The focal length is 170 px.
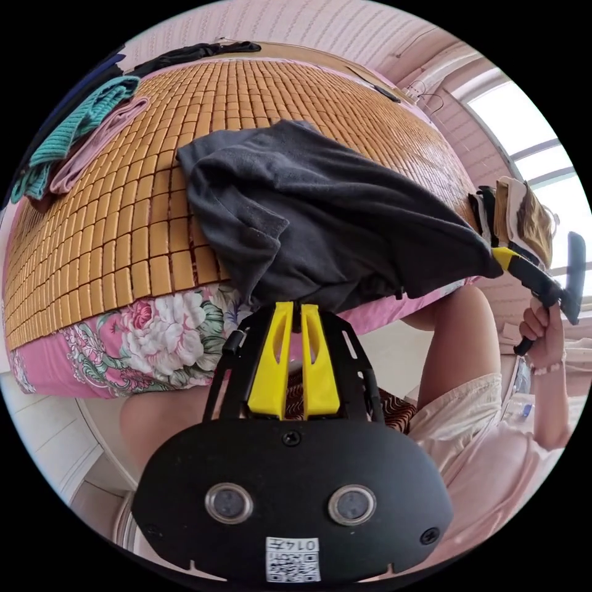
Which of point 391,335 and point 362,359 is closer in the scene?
point 362,359

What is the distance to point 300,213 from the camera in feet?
0.547

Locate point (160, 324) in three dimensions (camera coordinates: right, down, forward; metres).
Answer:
(-0.133, 0.022, 0.133)

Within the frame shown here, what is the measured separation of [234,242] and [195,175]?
9.3 cm

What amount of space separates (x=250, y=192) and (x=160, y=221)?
10.2cm

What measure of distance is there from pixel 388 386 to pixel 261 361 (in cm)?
105.6

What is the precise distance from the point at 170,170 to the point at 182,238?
3.95 inches

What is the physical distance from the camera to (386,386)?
85.3 cm

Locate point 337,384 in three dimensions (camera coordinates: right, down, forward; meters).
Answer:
(0.017, 0.036, 0.069)

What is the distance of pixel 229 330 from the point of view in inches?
6.25

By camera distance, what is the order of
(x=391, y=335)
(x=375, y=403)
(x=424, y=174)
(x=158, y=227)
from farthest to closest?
(x=391, y=335)
(x=424, y=174)
(x=158, y=227)
(x=375, y=403)

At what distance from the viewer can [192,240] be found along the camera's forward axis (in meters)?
0.148

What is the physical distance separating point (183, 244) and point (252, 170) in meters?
0.102

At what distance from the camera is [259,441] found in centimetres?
4.4

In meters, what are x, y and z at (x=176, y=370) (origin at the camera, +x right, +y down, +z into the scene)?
(-0.128, 0.071, 0.144)

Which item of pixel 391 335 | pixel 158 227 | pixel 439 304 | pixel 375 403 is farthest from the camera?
pixel 391 335

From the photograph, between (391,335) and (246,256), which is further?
(391,335)

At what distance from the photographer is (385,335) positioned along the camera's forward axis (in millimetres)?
859

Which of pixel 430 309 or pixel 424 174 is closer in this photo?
pixel 424 174

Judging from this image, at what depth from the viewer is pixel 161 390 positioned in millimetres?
147

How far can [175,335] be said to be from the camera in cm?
13.9

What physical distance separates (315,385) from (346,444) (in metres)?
0.029

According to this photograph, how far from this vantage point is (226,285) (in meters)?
0.161
